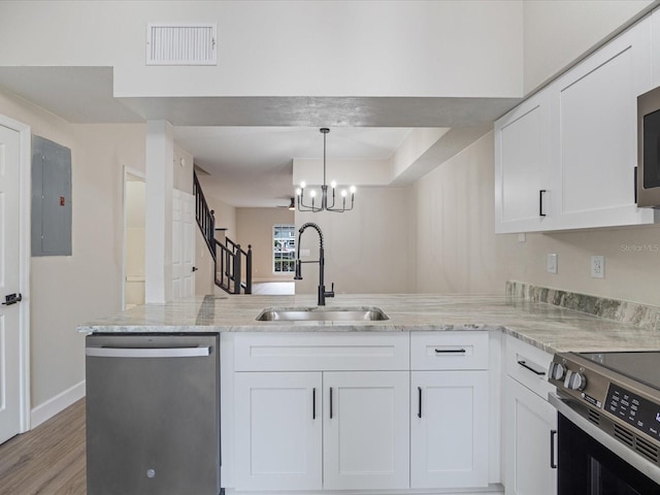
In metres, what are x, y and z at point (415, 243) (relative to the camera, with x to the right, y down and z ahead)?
(1.40, -0.06, 6.64)

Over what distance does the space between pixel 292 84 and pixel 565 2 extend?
135 centimetres

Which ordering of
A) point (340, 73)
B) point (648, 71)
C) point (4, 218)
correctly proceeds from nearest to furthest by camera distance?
1. point (648, 71)
2. point (340, 73)
3. point (4, 218)

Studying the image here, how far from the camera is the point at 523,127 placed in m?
2.22

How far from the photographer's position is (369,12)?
2215mm

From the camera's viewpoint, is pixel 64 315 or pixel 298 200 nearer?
pixel 64 315

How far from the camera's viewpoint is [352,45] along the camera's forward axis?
2223 mm

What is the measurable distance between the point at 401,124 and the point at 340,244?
4.54 metres

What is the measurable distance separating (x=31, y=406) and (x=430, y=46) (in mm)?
3650

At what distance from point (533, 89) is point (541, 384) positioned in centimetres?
148

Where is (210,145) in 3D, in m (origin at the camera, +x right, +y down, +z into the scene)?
(-1.62, -1.39, 5.50)

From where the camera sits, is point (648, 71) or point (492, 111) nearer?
point (648, 71)

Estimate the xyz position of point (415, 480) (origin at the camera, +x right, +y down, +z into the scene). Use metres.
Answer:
(0.41, 1.12, 1.95)

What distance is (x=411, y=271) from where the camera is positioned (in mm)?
6863

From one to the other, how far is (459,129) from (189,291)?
3.86 meters

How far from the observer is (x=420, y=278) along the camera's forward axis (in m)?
6.25

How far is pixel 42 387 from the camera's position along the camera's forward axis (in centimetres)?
311

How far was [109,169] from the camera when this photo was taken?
3.93 meters

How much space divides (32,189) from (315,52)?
7.49 feet

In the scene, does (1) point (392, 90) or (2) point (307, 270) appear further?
(2) point (307, 270)

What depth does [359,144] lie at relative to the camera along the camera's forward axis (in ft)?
18.6

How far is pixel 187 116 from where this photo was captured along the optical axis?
2559 mm

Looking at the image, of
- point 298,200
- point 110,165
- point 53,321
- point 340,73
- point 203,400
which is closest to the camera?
point 203,400
